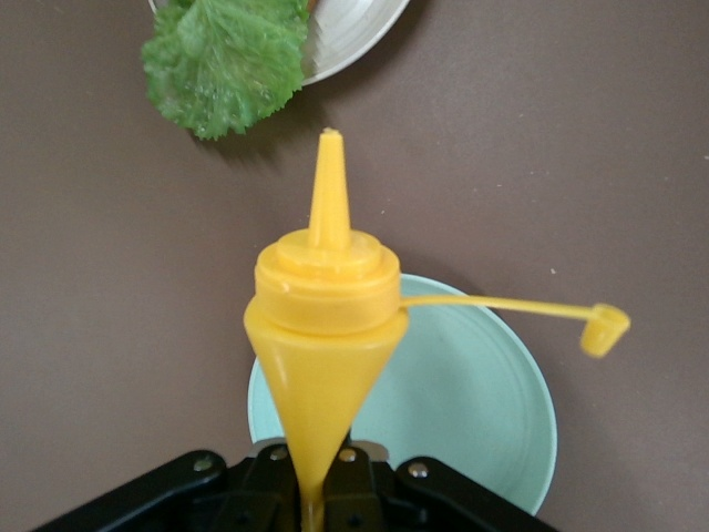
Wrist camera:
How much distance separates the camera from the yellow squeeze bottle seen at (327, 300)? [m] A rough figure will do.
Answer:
approx. 0.10 m
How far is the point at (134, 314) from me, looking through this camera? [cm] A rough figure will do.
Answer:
approx. 34 cm
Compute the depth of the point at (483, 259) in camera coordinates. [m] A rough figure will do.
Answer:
approx. 0.27 m
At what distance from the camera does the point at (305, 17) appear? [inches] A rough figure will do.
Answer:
approx. 10 in
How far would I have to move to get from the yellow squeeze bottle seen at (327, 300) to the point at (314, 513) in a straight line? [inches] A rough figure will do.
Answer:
approx. 2 in
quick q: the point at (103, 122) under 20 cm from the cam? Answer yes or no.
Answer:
no
